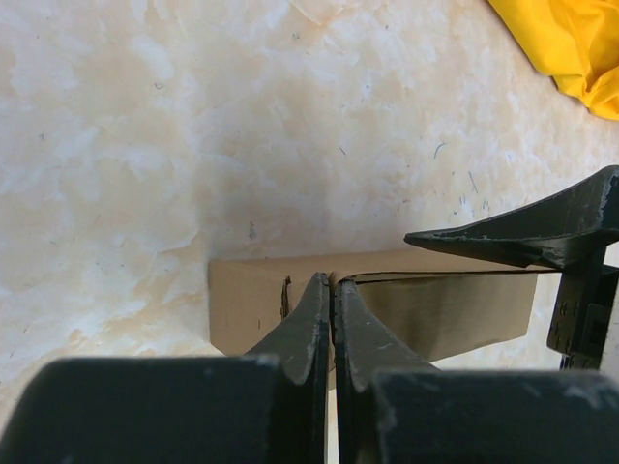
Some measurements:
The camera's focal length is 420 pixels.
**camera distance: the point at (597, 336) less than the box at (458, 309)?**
yes

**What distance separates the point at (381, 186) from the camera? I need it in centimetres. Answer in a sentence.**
In this image, the depth of the point at (381, 186) is roughly 32.3 cm.

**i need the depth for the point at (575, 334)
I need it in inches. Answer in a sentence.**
Seen from the camera, the point at (575, 334) lies at a depth of 6.3 in.

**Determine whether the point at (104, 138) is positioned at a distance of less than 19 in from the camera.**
yes

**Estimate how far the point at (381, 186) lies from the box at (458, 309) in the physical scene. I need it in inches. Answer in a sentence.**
As the crow flies, the box at (458, 309) to the point at (381, 186) is 5.3 in.

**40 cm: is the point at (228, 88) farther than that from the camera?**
no

